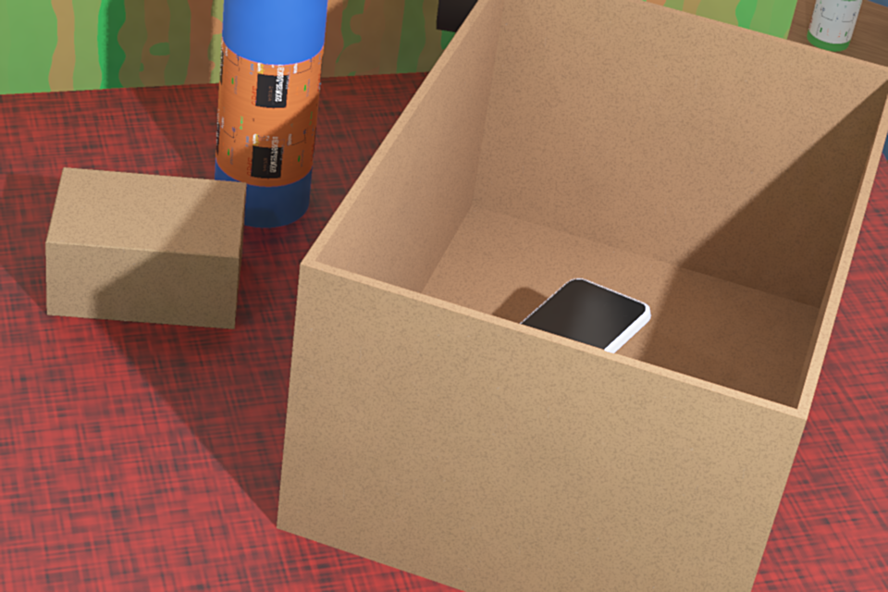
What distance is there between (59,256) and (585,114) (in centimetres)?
41.0

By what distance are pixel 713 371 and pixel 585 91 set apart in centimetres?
23.2

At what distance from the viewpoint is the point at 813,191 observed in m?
1.418

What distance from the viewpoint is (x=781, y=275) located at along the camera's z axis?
147.0cm

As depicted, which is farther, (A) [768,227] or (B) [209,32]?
(B) [209,32]

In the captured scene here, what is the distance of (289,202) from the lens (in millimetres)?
1471

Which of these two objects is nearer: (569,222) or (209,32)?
(569,222)

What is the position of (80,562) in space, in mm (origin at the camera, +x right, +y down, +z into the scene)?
(-229, 168, 1189)

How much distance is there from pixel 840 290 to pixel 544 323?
0.249m

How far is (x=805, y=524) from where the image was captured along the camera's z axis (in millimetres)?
1293

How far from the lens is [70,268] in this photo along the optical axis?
4.398 ft

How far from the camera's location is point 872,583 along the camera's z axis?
1.257 metres

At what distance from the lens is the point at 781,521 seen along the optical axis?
1.293 m

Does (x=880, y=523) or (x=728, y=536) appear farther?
(x=880, y=523)

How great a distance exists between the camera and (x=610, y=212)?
1.488 metres

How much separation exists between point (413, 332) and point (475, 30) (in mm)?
324

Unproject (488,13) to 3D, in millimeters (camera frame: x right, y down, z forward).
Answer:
(32, -204, 1367)
